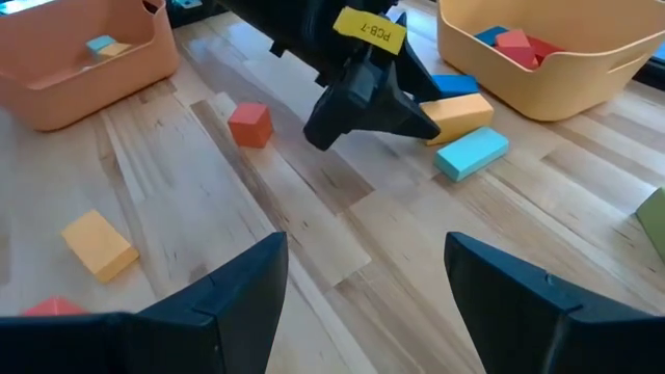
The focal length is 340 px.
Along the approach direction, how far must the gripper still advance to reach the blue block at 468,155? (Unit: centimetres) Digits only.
18
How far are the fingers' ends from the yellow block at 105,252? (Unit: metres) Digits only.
0.23
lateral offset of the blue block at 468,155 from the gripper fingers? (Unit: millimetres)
98 right
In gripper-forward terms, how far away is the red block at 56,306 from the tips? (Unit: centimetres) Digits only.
7
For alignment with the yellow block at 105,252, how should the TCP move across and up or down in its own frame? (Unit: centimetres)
18 left, 7 down
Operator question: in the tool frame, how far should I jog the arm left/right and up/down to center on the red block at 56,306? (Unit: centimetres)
18 left, 8 down
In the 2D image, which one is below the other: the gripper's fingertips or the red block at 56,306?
the red block at 56,306
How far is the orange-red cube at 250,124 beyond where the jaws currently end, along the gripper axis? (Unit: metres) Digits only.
0.21
